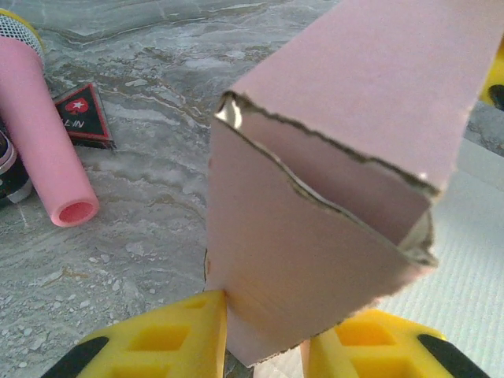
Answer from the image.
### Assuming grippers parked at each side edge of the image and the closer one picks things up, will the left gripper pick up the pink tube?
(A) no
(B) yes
(B)

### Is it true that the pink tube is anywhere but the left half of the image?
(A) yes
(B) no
(B)

